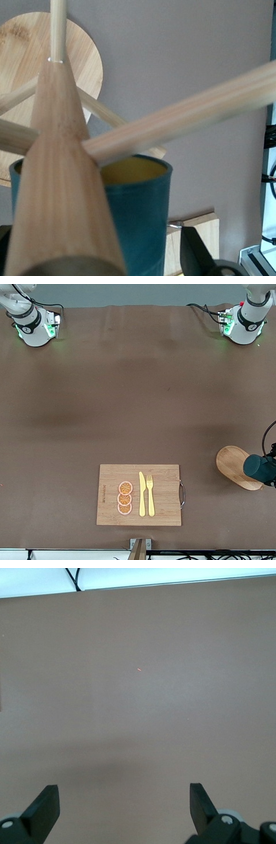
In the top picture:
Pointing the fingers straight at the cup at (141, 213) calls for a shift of 20 millimeters right and 38 millimeters up.
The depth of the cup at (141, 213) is 106 millimeters.
